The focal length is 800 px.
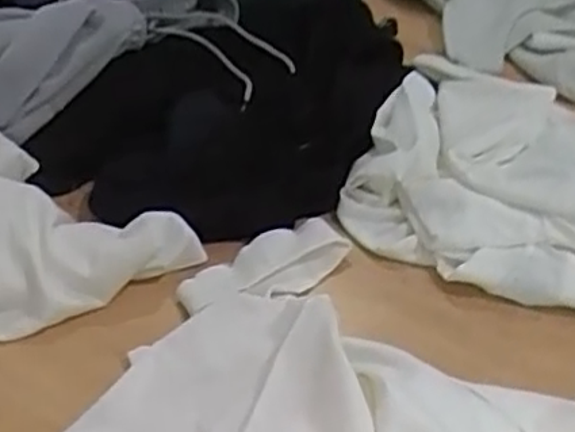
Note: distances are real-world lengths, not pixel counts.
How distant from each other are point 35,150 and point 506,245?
1.346 ft

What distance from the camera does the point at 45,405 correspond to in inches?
21.01

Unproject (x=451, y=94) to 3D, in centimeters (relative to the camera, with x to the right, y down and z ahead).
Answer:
(16.2, -12.0, 78.7)

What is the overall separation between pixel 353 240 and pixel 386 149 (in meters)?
0.087

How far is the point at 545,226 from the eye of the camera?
0.618 m

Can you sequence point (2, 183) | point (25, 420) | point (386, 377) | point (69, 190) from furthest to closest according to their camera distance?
point (69, 190) → point (2, 183) → point (25, 420) → point (386, 377)

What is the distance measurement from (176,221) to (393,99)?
25.9cm

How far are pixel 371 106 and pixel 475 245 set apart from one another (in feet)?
0.610

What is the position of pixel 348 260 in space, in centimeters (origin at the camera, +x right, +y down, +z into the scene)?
(4.9, 3.6, 64.3)

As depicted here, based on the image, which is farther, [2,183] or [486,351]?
[2,183]

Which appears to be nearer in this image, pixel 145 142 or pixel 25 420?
pixel 25 420

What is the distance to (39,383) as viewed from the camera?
555mm

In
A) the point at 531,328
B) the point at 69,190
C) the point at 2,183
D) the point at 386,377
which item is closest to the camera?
the point at 386,377

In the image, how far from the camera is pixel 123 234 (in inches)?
24.87

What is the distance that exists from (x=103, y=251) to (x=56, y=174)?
0.127m

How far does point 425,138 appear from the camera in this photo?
0.723 m

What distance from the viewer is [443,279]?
61.8 centimetres

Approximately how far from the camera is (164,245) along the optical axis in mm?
622

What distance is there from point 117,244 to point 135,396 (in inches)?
5.70

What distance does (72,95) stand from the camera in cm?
72.5

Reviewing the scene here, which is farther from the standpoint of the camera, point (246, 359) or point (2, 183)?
point (2, 183)

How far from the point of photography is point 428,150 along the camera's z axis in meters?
0.709

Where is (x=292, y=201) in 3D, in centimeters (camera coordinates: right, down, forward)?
(0.5, -1.2, 67.5)
